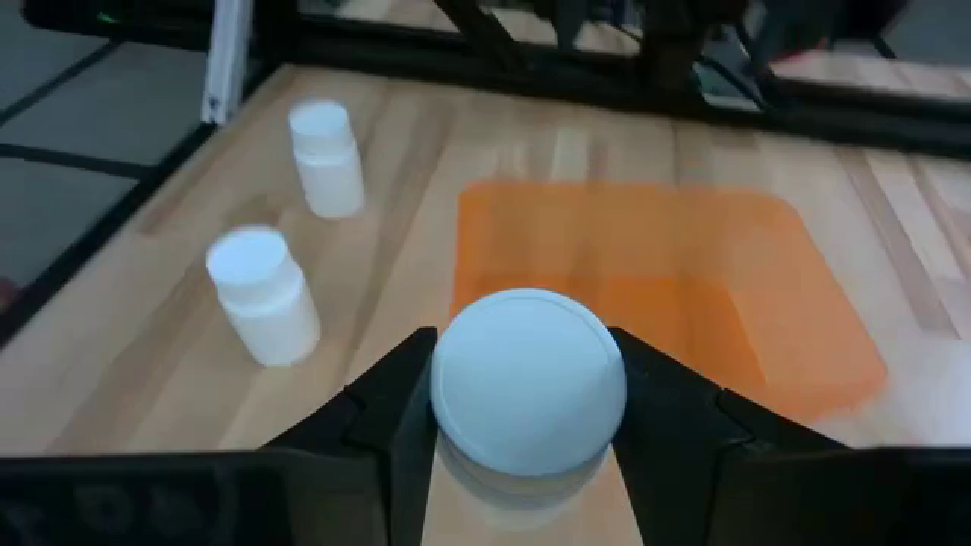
Estimate the physical length of the bottle seen at (254, 270) from the picture. Roughly is fine.
8cm
Depth estimate for the bottle seen at (254, 270), please. Roughly is fine.
22cm
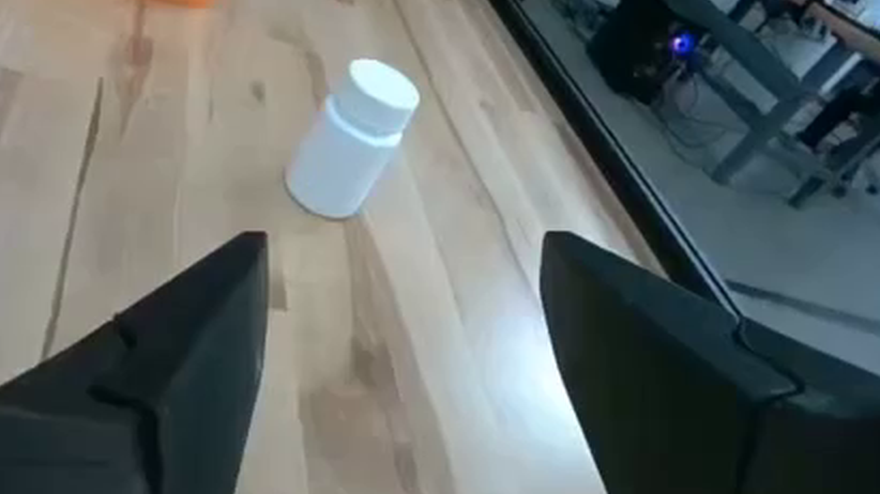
Depth estimate for the white cap seen at (375, 97), please. Roughly is fine.
30cm
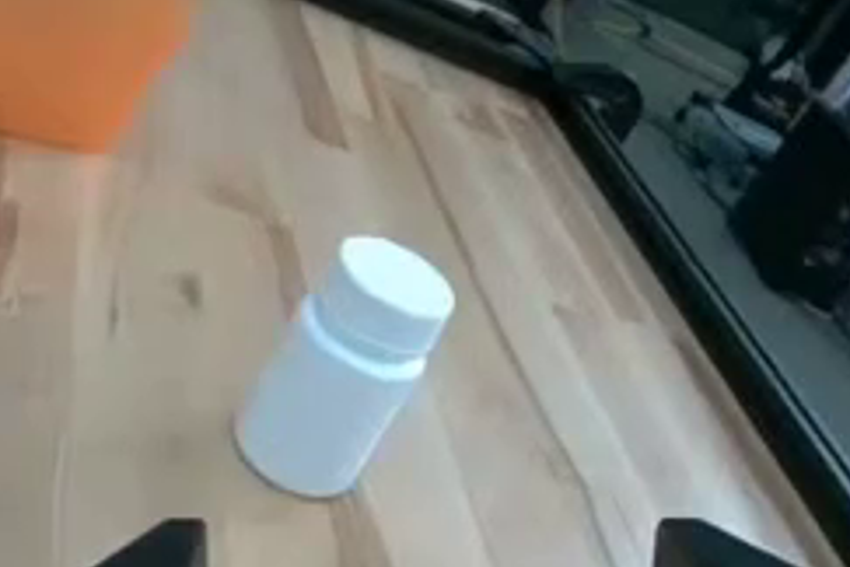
Depth estimate for the bottle seen at (344, 369), please. Roughly is fine.
31cm
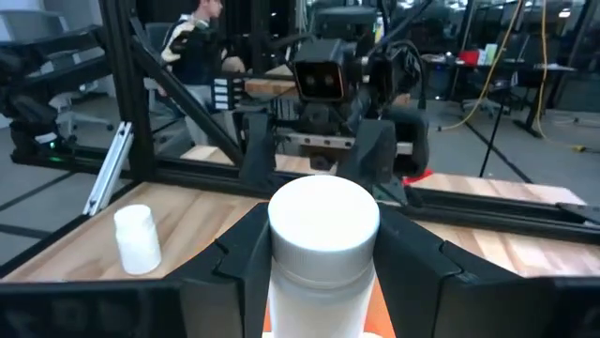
Depth estimate for the white cap seen at (323, 210), please. Roughly is fine.
10cm
